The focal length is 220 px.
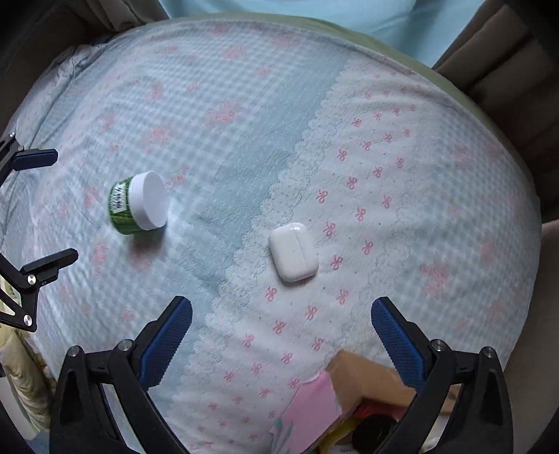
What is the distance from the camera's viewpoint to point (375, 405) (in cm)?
10.8

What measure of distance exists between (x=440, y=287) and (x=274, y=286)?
0.677 feet

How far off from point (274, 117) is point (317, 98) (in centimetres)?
6.8

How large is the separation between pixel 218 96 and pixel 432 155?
31.8 cm

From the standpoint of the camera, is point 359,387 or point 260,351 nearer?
point 359,387

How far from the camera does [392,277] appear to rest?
0.214 metres

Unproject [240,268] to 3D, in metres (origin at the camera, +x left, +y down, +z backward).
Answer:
(0.043, 0.033, -0.227)

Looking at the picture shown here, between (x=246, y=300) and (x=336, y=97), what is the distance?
287 millimetres

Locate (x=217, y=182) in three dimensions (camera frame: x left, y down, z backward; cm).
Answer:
(7.3, -6.4, -23.8)

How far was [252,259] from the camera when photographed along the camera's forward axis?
0.228 metres

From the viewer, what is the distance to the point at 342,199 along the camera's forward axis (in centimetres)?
22.8

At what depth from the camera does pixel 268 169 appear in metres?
0.237

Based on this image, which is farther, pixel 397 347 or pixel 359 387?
pixel 359 387

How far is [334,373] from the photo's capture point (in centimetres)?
17.8

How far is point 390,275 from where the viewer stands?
214mm

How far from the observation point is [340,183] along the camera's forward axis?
231 mm

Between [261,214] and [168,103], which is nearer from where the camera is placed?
[261,214]

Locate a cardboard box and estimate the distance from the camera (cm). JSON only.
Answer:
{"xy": [366, 377], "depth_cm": 14.8}
